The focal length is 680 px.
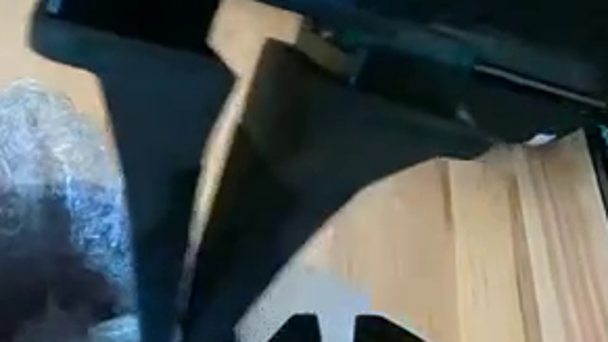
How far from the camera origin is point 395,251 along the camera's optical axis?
1.129ft

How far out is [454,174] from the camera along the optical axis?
40.2 centimetres

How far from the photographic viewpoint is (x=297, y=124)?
0.13m

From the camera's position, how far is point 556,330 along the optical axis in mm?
347

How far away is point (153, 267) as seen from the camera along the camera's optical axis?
14.4 cm

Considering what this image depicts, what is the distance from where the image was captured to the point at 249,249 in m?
0.14

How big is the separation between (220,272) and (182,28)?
0.185 ft

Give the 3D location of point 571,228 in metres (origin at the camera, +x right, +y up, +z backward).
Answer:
(0.159, -0.035, -0.406)

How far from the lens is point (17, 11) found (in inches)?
14.20

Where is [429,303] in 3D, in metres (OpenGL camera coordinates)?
(0.061, -0.065, -0.330)

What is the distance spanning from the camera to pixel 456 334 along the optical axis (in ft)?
1.06

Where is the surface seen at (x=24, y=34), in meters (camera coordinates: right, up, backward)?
(-0.145, 0.071, -0.351)

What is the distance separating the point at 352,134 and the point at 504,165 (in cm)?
31.9

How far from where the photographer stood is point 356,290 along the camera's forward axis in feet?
1.04

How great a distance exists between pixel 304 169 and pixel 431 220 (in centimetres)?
24.7
